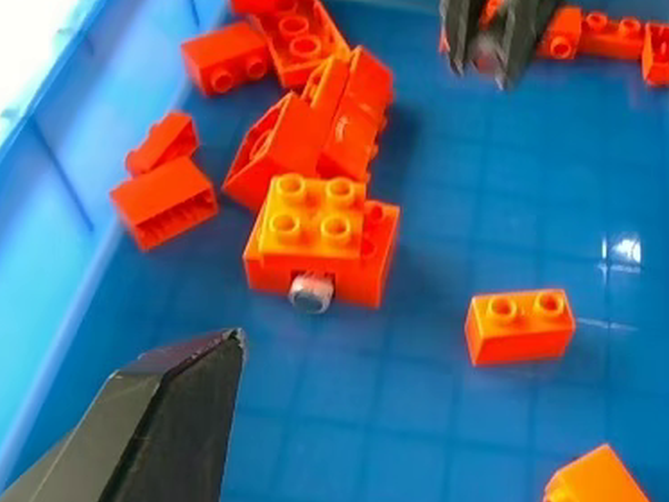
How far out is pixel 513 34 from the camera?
19.8 cm

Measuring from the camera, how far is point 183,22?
297 mm

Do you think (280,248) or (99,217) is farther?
(99,217)

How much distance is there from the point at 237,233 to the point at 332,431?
8.1 centimetres

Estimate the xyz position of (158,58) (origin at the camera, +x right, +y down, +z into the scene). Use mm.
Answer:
(-64, -71, 279)

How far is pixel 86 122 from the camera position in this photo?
0.24m

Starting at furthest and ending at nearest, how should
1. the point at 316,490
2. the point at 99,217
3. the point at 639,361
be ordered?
the point at 99,217
the point at 639,361
the point at 316,490

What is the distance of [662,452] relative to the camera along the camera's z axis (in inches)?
7.83

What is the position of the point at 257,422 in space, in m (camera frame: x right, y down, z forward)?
(-0.023, 0.051, 0.211)

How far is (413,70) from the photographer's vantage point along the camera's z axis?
1.002ft

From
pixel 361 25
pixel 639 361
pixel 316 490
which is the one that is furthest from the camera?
pixel 361 25

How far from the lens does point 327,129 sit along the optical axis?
24.9cm

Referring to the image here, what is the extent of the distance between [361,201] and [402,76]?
0.10 meters

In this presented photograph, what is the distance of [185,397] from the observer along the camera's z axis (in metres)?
0.08

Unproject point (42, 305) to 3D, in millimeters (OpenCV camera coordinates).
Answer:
(-85, 17, 218)

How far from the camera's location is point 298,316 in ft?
0.77

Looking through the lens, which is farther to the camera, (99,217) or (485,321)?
(99,217)

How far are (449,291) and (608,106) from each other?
0.391 feet

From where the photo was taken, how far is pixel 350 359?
0.731ft

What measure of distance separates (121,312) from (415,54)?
16.6cm

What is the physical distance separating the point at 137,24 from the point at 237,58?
0.04 metres

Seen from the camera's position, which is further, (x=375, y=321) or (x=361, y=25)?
(x=361, y=25)

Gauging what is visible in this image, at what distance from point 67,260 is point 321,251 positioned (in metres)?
0.08
